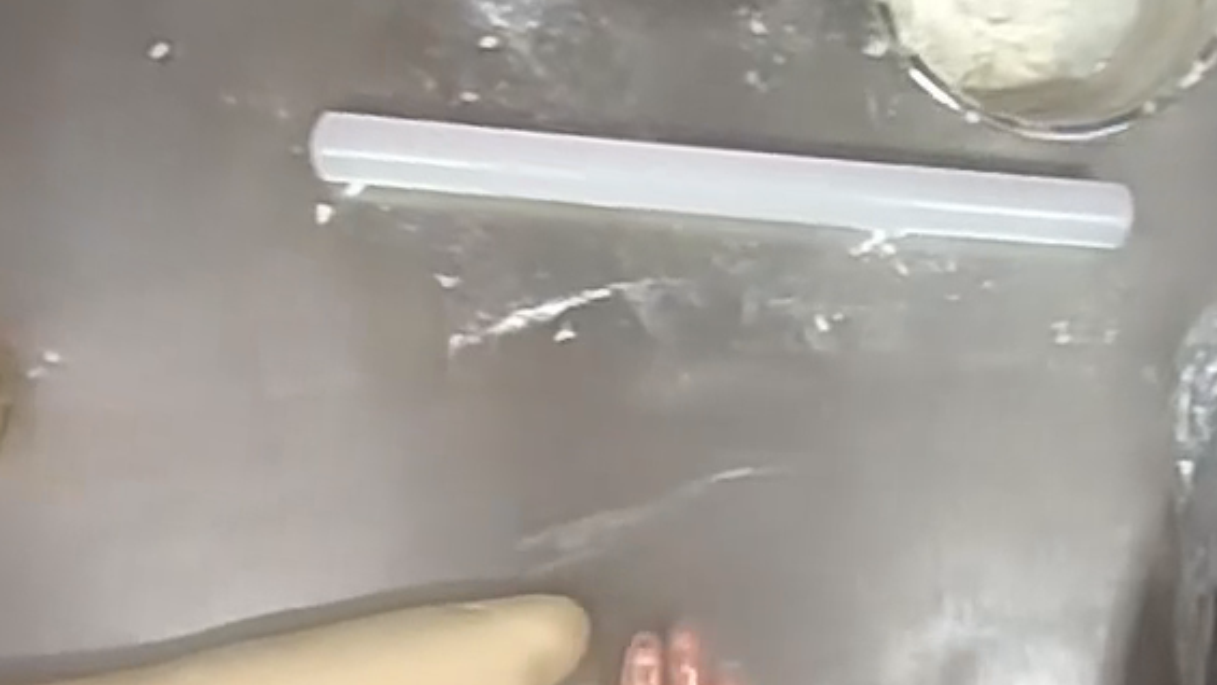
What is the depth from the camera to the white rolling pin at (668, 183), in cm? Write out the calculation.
Opposite edges: (306, 152), (1133, 219)
Real size across the view ~ 33.7 cm
Size in pixels = sqrt((1133 - 306)**2 + (219 - 152)**2) = 830 px
Focal length ~ 1310 px
Distance = focal length * real size / size in pixels = 1310 * 33.7 / 830 = 53.2 cm
